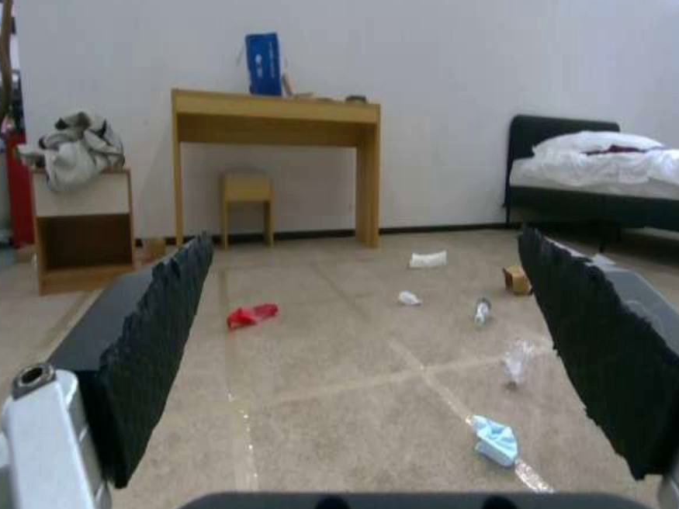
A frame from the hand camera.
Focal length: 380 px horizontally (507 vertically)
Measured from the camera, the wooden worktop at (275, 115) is 2.43 meters away.
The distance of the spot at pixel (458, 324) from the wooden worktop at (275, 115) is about 1.56 meters.
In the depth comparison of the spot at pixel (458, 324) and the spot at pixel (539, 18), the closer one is the spot at pixel (458, 324).
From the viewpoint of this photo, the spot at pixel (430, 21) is 3.16 meters away.
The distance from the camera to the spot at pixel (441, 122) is 3.31 meters.
